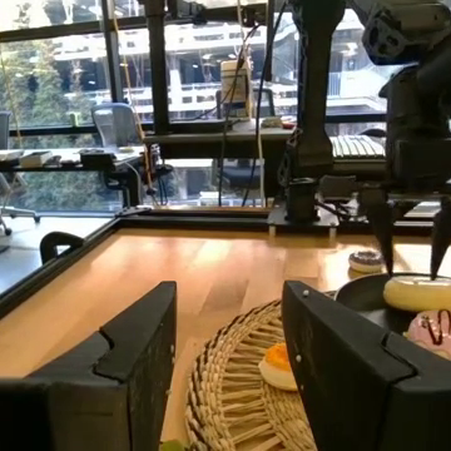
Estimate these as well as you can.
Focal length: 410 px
how far ahead along the gripper direction is the cream donut
Reply in plain English.
The approach-axis offset between the TCP and the cream donut is 279 millimetres.
How far do I shift left or right to line up with the cream donut? Reply in plain English.
The TCP must translate sideways to align with the cream donut, by 231 millimetres right.
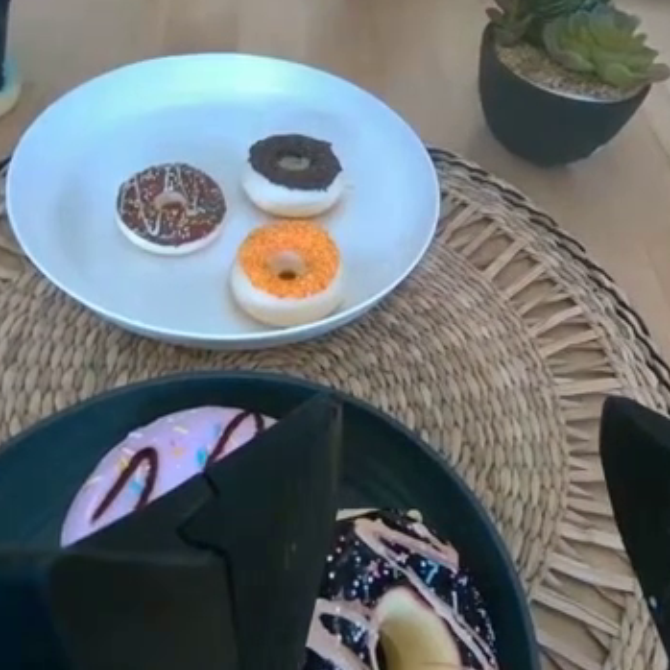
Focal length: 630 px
how far ahead along the gripper direction is the chocolate-topped
Reply in plain English.
The approach-axis offset between the TCP and the chocolate-topped is 216 millimetres.
How far do I shift left or right to line up with the dark drizzled? Reply in plain English.
The TCP must translate sideways to align with the dark drizzled, by 16 millimetres left.
